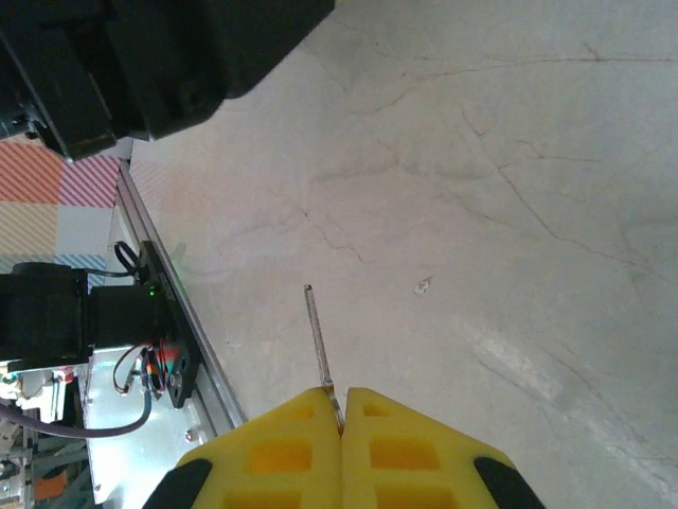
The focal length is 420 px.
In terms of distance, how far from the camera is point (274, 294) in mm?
256

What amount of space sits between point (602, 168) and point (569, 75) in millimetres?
30

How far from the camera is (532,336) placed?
0.427 feet

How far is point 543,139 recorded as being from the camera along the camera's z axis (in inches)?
5.04

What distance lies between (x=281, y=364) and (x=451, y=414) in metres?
0.122

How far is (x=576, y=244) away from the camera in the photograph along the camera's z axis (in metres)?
0.120

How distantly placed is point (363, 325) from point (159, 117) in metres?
0.128

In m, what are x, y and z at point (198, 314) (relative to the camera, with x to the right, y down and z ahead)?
(-0.117, 0.050, 0.358)

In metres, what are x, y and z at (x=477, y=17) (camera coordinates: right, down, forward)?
(0.051, -0.085, 0.147)

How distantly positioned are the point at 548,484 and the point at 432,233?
9.0 cm

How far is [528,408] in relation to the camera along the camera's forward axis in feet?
0.429

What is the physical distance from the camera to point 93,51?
0.276 ft

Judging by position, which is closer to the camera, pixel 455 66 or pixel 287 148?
pixel 455 66

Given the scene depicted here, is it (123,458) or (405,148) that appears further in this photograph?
(123,458)

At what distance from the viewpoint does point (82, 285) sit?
371 millimetres

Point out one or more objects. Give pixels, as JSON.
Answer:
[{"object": "thin silver key", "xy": [317, 339]}]

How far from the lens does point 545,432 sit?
0.127 meters

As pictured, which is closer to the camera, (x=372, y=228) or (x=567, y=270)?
(x=567, y=270)
